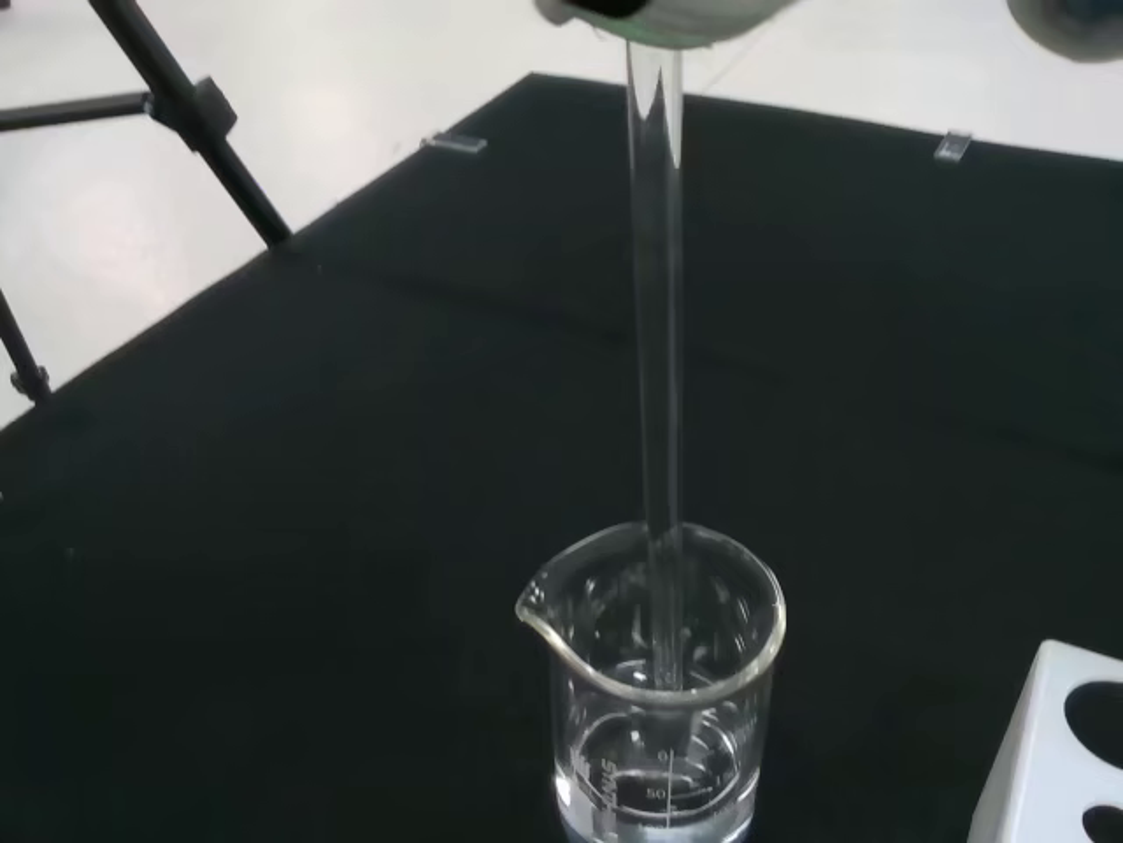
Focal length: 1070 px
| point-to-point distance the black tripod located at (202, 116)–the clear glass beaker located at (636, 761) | 50.4 cm |
